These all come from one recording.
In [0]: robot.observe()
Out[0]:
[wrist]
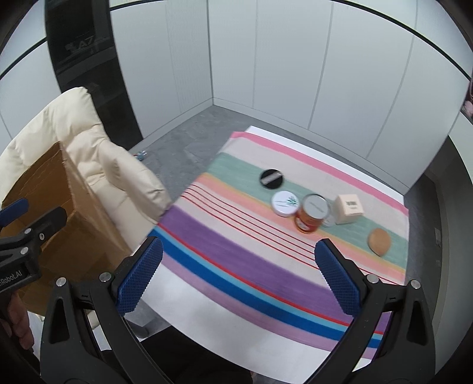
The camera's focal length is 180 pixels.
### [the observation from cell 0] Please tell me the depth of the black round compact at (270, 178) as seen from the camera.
Around 405 mm.

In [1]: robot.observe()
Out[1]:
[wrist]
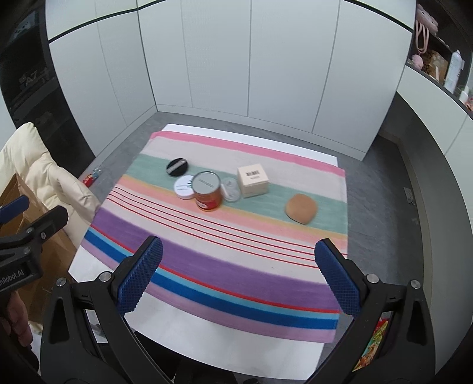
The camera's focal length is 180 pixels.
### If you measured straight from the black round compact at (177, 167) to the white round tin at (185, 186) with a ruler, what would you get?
Around 68 mm.

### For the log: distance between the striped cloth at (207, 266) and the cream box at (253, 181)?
Around 182 mm.

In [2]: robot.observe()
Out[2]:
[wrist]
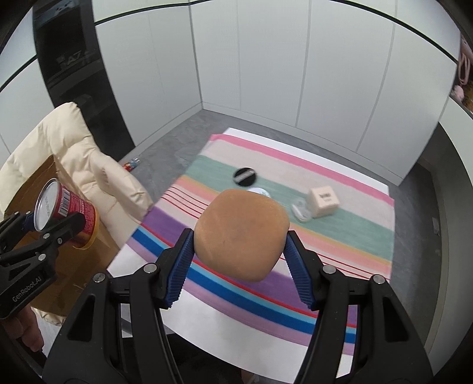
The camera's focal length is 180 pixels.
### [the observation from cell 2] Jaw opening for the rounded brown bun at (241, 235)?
Around 57 mm.

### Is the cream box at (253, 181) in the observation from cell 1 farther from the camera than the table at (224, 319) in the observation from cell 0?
Yes.

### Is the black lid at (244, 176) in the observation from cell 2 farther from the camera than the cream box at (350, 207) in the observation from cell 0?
Yes.

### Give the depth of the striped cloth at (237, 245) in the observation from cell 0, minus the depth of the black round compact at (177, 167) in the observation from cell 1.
-93 mm.

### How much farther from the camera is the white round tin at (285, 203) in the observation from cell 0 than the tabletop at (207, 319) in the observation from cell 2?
112 mm.

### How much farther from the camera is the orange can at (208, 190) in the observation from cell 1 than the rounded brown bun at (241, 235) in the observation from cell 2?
218 mm.

